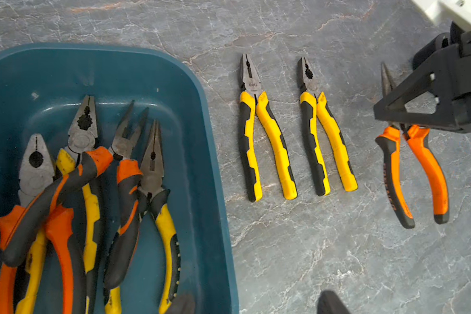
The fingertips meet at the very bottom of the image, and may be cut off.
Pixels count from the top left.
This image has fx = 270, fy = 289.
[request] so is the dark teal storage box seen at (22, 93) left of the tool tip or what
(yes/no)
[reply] Yes.
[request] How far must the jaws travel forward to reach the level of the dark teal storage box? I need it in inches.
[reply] 6.3 inches.
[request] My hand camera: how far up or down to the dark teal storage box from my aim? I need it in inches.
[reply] 1.1 inches up.
